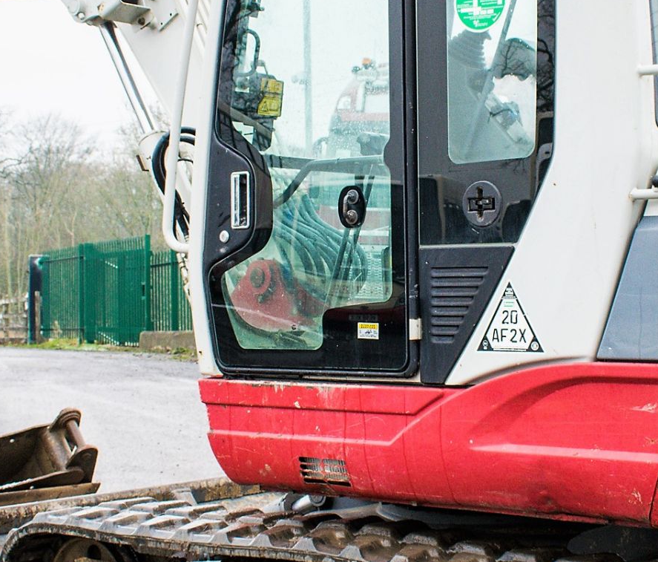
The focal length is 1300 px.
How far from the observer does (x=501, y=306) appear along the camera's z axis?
3571 mm

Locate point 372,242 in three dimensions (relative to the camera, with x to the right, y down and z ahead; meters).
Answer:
(0.13, -0.12, 3.88)

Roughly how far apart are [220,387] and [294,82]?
1022 mm

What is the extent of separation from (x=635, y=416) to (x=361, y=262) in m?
0.99

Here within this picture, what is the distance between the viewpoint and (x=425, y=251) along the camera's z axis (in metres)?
3.74

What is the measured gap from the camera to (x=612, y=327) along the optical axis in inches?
133

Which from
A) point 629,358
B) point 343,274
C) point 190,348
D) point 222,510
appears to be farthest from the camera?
point 190,348

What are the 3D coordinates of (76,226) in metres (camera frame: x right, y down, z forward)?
(-7.63, -1.67, 39.76)

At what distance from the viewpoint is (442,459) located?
3677 mm

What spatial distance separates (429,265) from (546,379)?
498 mm

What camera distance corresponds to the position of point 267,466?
4146 millimetres

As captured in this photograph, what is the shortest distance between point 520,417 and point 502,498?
0.24 metres

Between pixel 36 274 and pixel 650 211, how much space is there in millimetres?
28048

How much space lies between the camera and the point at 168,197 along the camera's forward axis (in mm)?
4643

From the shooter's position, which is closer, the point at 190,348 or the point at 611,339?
the point at 611,339

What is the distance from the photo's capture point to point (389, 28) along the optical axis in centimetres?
385

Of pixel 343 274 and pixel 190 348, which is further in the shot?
pixel 190 348

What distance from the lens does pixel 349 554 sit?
12.7ft

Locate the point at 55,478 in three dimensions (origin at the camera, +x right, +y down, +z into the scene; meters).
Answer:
(-1.33, 0.96, 6.39)

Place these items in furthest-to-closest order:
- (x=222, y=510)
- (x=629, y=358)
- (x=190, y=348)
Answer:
1. (x=190, y=348)
2. (x=222, y=510)
3. (x=629, y=358)

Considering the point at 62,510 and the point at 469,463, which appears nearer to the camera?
the point at 469,463

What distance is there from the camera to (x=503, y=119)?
3.63 metres

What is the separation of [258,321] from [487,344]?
35.7 inches
